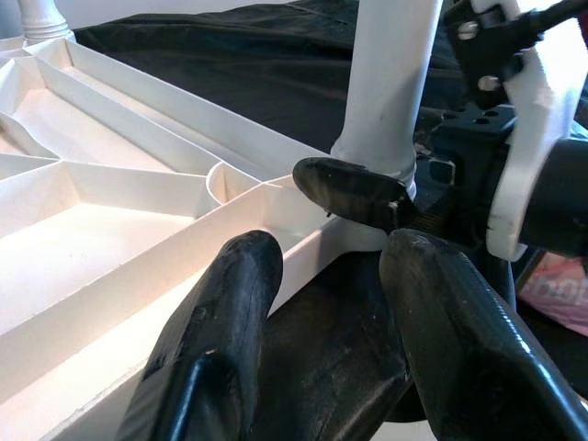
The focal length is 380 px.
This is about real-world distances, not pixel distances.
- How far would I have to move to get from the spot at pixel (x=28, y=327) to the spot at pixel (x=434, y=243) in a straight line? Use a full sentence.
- A straight line from the spot at pixel (x=28, y=327) to the spot at pixel (x=434, y=243) would be 0.149 m long.
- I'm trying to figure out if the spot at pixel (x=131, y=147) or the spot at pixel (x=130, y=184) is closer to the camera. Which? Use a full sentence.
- Of the spot at pixel (x=130, y=184) and the spot at pixel (x=131, y=147), the one nearer the lens is the spot at pixel (x=130, y=184).
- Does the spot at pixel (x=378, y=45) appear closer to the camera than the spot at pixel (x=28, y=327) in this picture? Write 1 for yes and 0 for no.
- 0
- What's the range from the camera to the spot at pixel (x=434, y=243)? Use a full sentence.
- In this image, the depth of the spot at pixel (x=434, y=243) is roughly 0.081 m.
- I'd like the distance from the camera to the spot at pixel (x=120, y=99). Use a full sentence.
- The distance between the lens and the spot at pixel (x=120, y=99) is 0.371 m.
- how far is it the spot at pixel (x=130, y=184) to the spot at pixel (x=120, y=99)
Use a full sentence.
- distance from the spot at pixel (x=130, y=184) to the spot at pixel (x=120, y=99) is roughly 0.195 m
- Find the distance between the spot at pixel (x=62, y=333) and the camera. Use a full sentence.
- The spot at pixel (x=62, y=333) lies at roughly 0.149 m from the camera.
